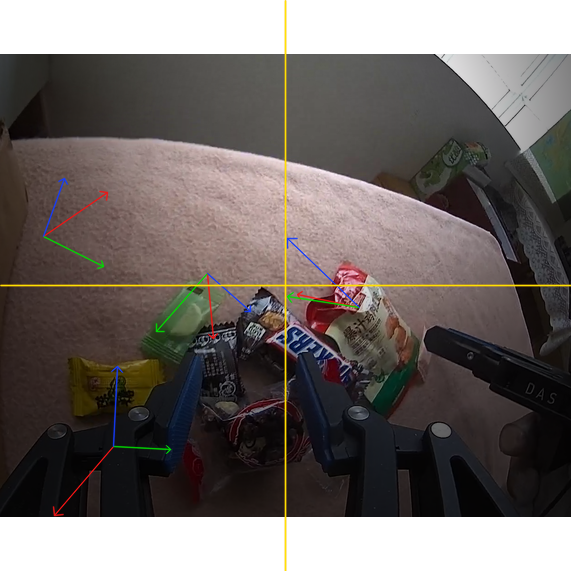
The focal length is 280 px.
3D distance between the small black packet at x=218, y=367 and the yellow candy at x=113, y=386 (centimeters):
5.1
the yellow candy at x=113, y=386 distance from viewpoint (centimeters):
10.2
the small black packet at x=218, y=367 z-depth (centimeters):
12.8
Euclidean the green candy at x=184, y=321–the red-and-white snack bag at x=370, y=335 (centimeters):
11.2
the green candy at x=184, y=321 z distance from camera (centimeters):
13.2
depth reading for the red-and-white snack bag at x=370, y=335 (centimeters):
17.3
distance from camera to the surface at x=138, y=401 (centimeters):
10.7
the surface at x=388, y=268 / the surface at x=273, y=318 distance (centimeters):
12.7
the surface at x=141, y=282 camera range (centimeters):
13.5
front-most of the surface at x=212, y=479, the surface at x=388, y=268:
surface at x=212, y=479
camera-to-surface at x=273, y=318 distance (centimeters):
14.9
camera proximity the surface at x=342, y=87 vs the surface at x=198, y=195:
surface at x=198, y=195
